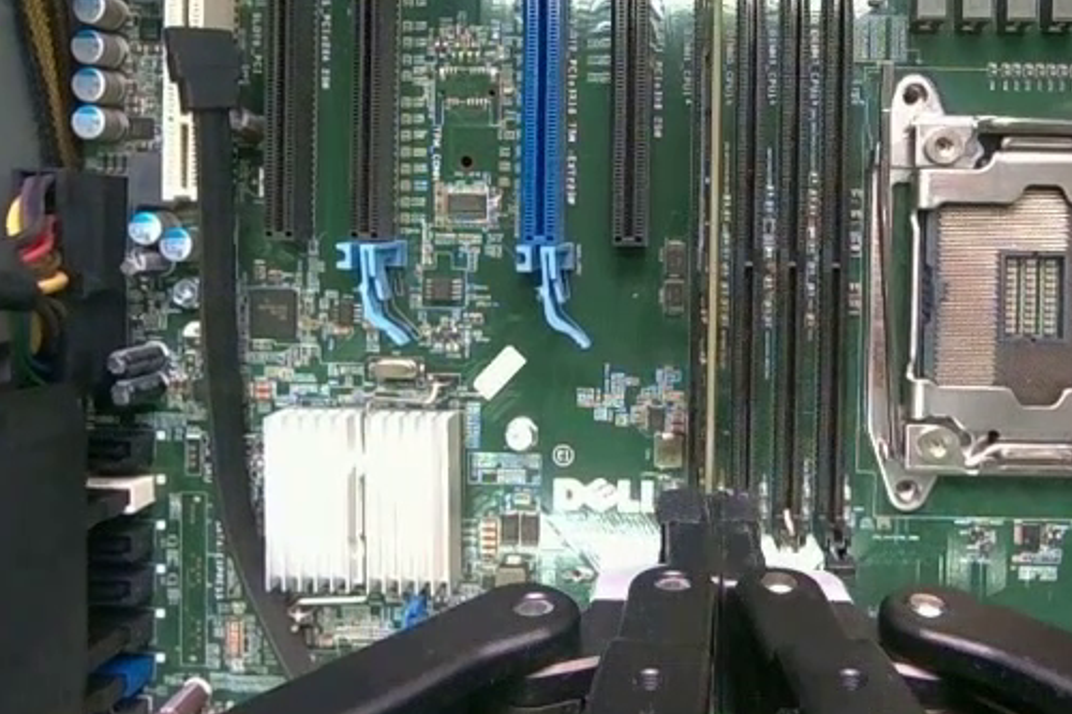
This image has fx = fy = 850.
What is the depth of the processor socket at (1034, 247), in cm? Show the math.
Actual span ≈ 8.2 cm
Edge pixels: (1031, 473), (1037, 121)
Apparent span = √((1037 - 1031)² + (473 - 121)²) = 352 px
Distance from the camera = focal length · actual span / apparent span = 850 · 8.2 / 352 = 19.8 cm
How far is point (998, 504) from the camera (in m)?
0.201
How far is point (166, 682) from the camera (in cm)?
20.7
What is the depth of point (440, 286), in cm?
20.3
